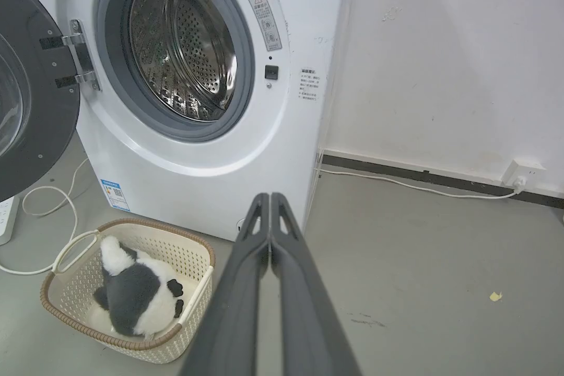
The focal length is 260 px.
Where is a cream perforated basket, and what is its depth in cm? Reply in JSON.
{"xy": [173, 246], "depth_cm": 61.4}
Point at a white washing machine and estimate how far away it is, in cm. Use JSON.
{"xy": [75, 61], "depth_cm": 51.7}
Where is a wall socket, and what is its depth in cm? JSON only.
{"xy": [526, 168], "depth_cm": 83.1}
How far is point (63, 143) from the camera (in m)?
0.555
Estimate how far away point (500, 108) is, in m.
0.785
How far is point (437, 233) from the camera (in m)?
0.814
